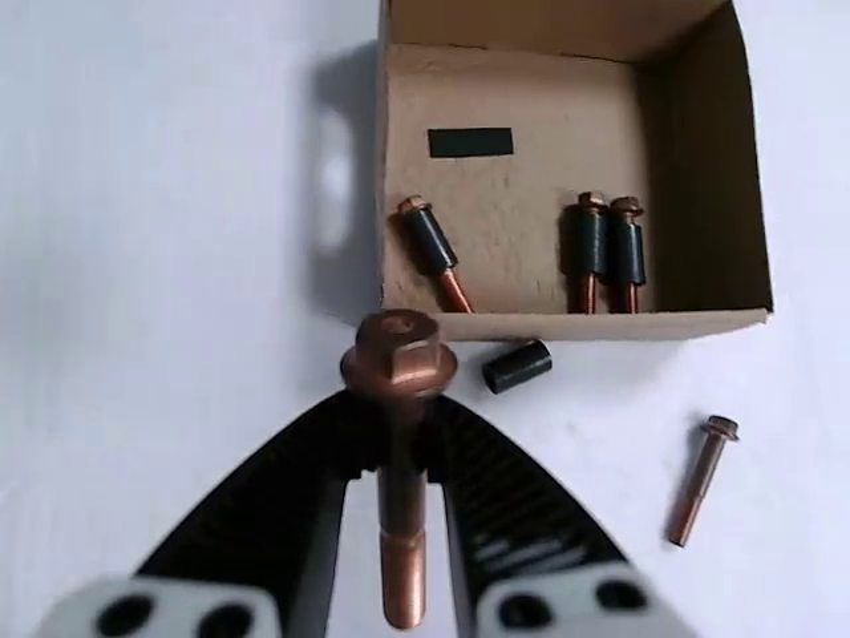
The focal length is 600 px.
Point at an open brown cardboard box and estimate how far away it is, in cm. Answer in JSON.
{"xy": [573, 322], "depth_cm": 27.5}
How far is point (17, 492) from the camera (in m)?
0.280
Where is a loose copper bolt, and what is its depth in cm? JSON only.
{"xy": [699, 479], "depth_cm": 32.2}
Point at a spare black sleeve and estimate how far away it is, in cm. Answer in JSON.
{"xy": [517, 366], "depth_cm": 31.3}
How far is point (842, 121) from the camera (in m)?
0.399
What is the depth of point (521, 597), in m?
0.076
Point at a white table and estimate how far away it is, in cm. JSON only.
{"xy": [160, 266], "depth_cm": 31.3}
